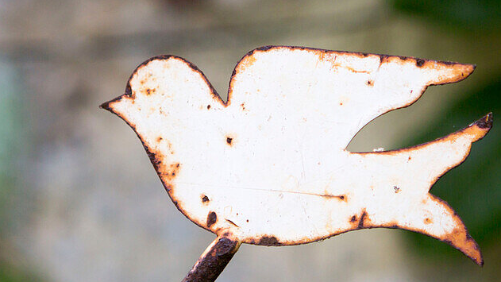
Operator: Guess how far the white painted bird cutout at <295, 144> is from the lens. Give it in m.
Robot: 0.246
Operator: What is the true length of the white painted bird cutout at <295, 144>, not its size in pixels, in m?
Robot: 0.115
